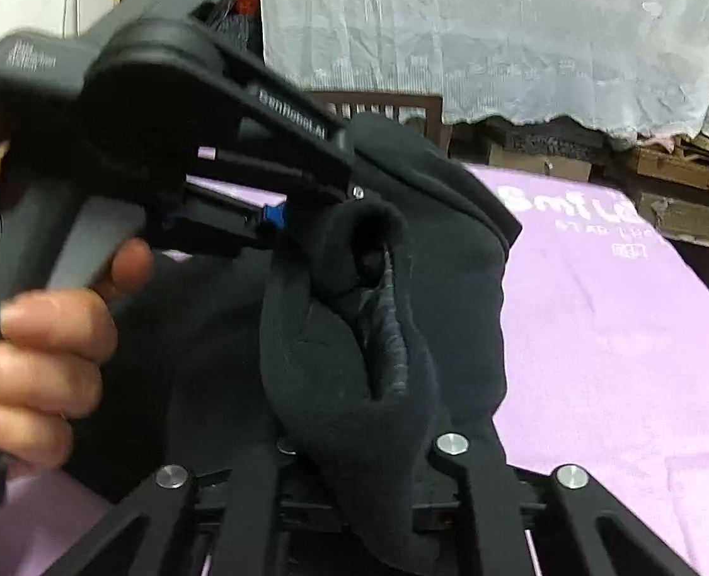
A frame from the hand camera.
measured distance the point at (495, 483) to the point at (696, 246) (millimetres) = 1594
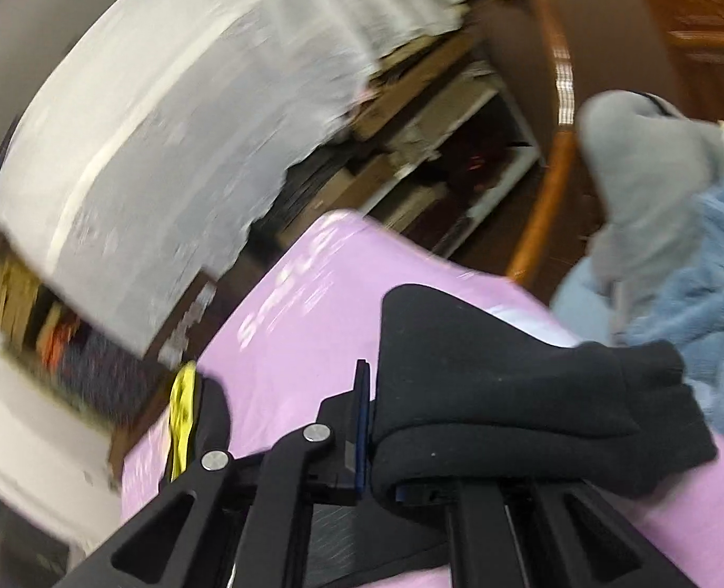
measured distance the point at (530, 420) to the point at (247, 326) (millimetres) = 524
